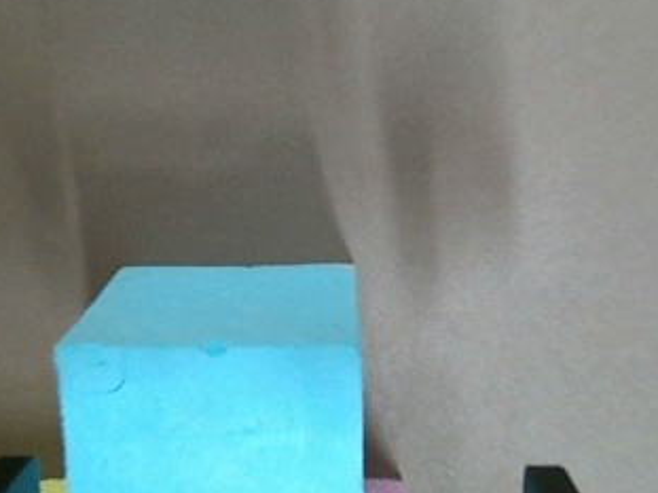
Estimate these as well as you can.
Based on this photo, what's the distance between the light blue block at 212,439 and point 403,348? Answer in mm. Number only. Answer: 74
Straight-line distance, point 191,159 to point 229,403? Answer in mm. Number only. Answer: 74
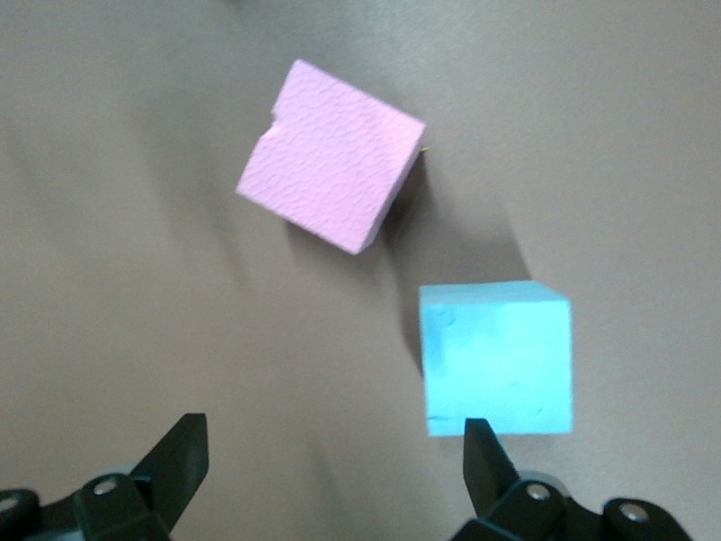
Based on this photo, what's the distance between the loose pink cube at 330,154 and the loose blue cube at 496,355? Answer in mm. Number only. Answer: 109
Straight-line distance, point 403,346 to point 352,291? Answer in mm. Number only. Answer: 43
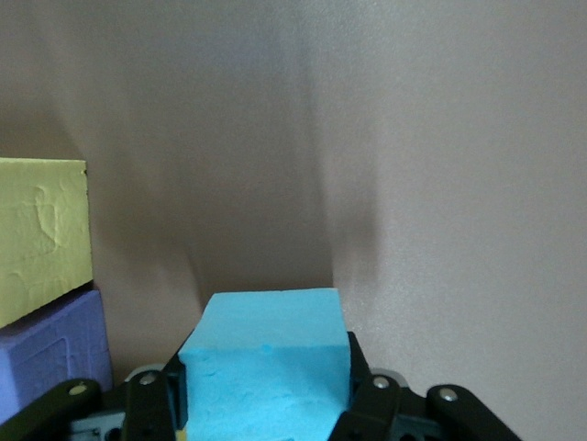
Based on this photo, what's the distance between point 512,268 and the light blue block at 267,372? Answer in mm. Number only. Answer: 133
Straight-line distance, point 127,193 to point 443,55? Answer in mm. Number only. Answer: 166
